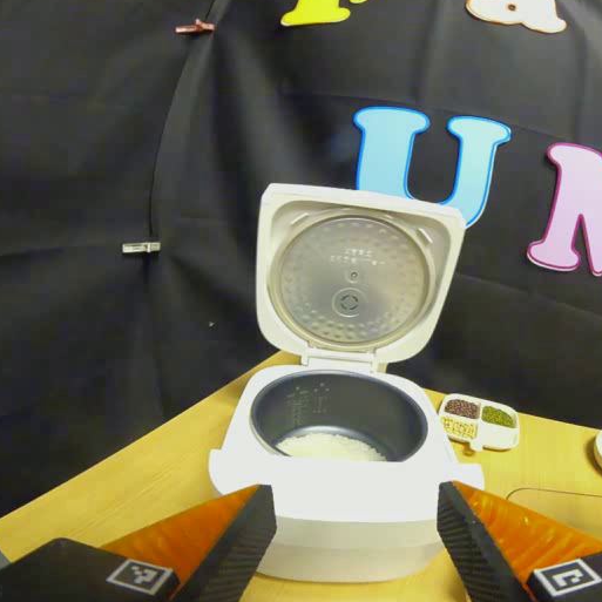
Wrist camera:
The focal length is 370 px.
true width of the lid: 240 millimetres.
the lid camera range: 438 millimetres.
